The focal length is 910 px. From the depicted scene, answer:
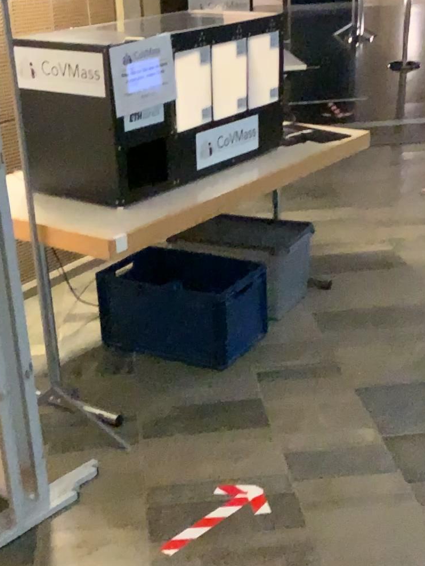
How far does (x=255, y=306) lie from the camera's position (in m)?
3.61

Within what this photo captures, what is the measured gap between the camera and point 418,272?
4.36 m

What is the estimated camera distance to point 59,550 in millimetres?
2491

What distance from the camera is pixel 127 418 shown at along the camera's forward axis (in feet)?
10.4

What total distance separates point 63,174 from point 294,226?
1.27 m

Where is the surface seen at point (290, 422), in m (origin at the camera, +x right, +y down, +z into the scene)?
(0.27, 0.48, 3.11)

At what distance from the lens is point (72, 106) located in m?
2.95

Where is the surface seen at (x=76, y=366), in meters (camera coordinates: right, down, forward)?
(-0.53, 0.32, 3.52)

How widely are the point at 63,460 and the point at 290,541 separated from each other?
824 millimetres

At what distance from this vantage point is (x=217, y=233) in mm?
3993

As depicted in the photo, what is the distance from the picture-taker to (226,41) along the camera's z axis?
3.35 metres

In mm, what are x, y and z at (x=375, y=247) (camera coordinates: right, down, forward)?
(842, -185, 4701)

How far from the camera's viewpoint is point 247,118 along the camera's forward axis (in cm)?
355

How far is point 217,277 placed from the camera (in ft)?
12.1
